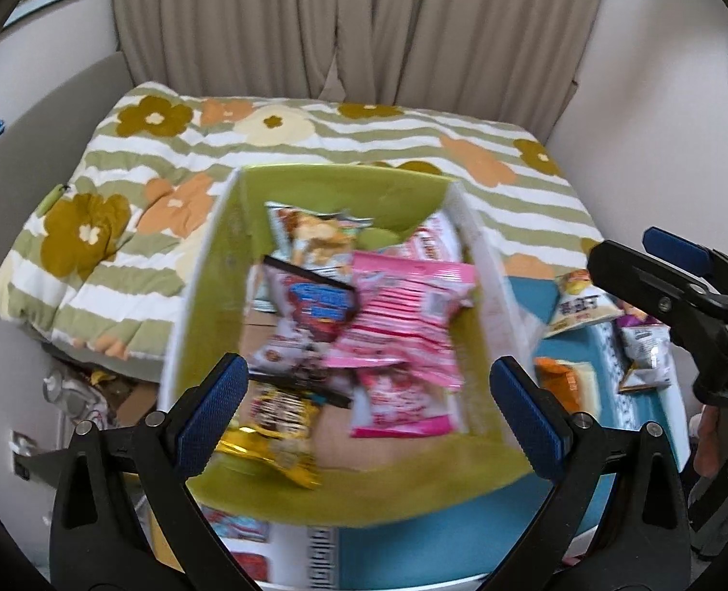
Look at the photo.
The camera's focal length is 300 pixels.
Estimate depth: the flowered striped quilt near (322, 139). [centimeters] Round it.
About 90 centimeters.
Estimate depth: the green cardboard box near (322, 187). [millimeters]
About 317 millimeters.
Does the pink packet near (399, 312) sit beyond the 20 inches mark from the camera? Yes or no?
No.
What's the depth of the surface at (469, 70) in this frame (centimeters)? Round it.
About 101 centimeters.
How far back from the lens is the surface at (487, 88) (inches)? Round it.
About 42 inches.
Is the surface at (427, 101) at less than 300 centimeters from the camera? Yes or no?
Yes.
